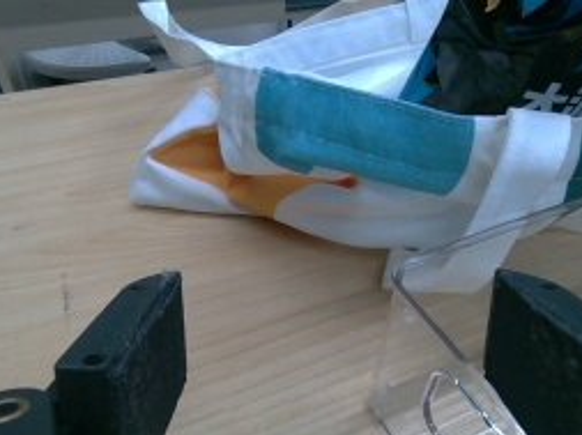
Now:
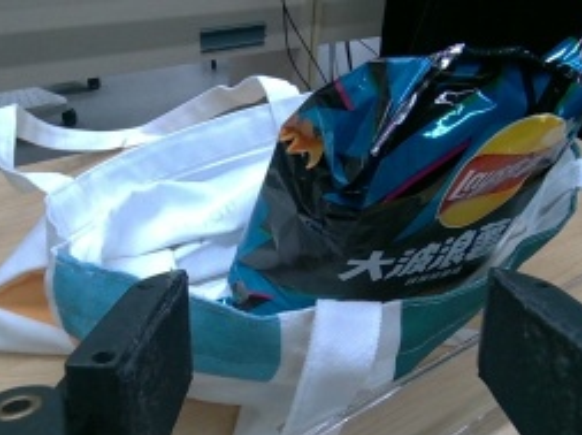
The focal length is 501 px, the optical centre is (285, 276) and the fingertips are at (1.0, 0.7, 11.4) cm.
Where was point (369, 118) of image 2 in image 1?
out of view
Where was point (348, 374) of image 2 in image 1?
[538, 171]
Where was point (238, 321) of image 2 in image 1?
[436, 121]
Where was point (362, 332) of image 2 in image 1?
[554, 136]
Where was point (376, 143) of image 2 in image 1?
out of view
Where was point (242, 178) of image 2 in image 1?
[372, 76]
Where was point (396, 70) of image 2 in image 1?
out of view
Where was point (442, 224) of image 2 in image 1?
out of view
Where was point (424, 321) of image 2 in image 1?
out of view
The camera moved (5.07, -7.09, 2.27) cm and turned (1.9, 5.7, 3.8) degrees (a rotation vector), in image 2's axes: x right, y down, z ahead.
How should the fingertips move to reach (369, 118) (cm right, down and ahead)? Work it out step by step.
Same point in image 1: out of view, so can't triangulate
Depth ≈ 16.8 cm
Right of the camera = (x - centre x) · depth / focal length = (369 - 285) · 16.8 / 501 = 2.8 cm
Down from the camera = (y - centre y) · depth / focal length = (118 - 276) · 16.8 / 501 = -5.3 cm
From the fingertips = (right, down, depth) - fingertips = (2.8, -5.3, 16.8) - (1.0, 0.7, 11.4) = (1.8, -6.0, 5.4) cm
Between the fingers? no
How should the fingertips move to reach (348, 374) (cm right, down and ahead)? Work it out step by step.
Same point in image 1: (538, 171)
Lens distortion: small
Without the rotation = (538, 171) rotated by (-1.9, -5.7, -3.8) degrees = (470, 178)
Parallax in y = 178 - 374 = -196 px
Pixels from centre = 178 - 276 = -98 px
Depth = (focal length · move down - pixels from centre · move ahead) / parallax = (501 · (-7.09) - (-98) · 2.27) / (-196) = (-3552.09 - (-222.46)) / (-196) = -3329.63 / (-196) = 17.0 cm
Right of the camera = (x - centre x) · depth / focal length = (348 - 285) · 17.0 / 501 = 2.1 cm
Down from the camera = (y - centre y) · depth / focal length = (374 - 276) · 17.0 / 501 = 3.3 cm
From the fingertips = (right, down, depth) - fingertips = (2.1, 3.3, 17.0) - (1.0, 0.7, 11.4) = (1.1, 2.6, 5.6) cm
Between the fingers? no
